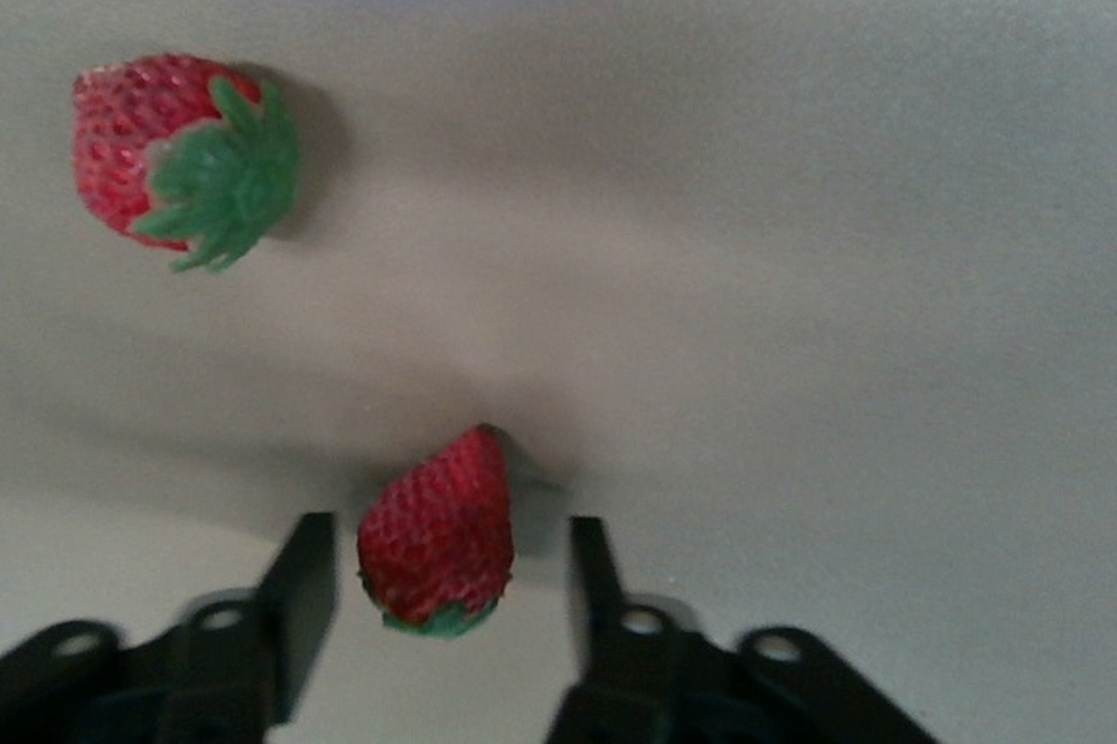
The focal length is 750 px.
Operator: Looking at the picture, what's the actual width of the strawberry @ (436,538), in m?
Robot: 0.030
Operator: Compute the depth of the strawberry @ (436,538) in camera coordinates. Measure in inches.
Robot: 5.4
